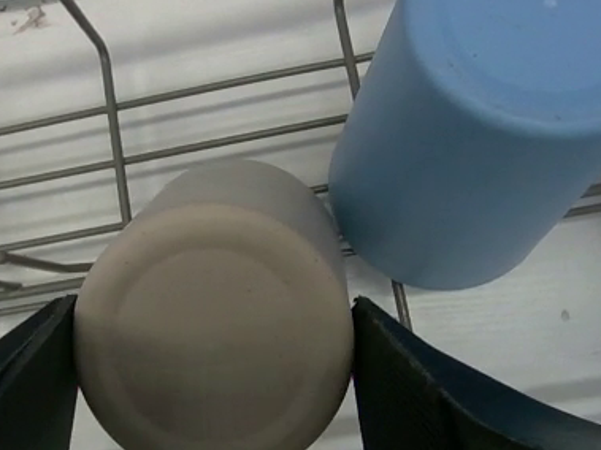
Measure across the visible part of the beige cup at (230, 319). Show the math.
Real span ≈ 5.8 cm
Edges: (75, 342), (347, 303)
Span in pixels = √((347 - 75)² + (342 - 303)²) = 275 px
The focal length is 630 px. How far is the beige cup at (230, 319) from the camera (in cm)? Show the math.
Distance = focal length · real span / span in pixels = 630 · 5.8 / 275 = 13.3 cm
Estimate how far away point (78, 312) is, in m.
0.135
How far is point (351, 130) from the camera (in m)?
0.208
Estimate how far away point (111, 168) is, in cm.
31.2
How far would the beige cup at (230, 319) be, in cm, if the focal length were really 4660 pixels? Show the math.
Distance = focal length · real span / span in pixels = 4660 · 5.8 / 275 = 98.3 cm
